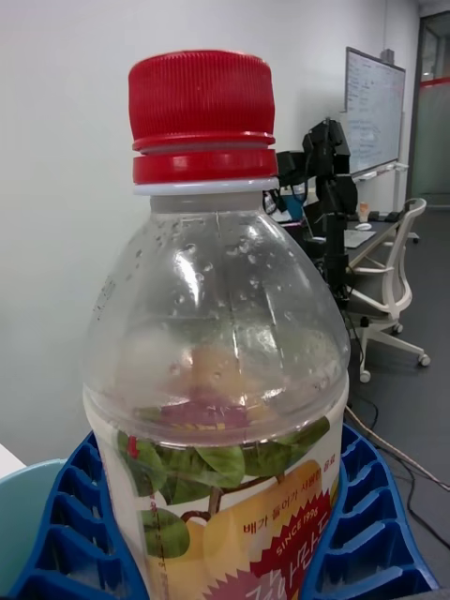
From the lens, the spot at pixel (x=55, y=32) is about 1252 millimetres away.
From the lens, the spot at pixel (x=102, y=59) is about 1403 millimetres away.
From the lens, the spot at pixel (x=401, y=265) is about 2029 millimetres away.
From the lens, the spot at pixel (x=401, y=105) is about 3861 millimetres away.
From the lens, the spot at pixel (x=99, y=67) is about 1397 millimetres away.
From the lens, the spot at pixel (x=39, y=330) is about 1383 millimetres away.
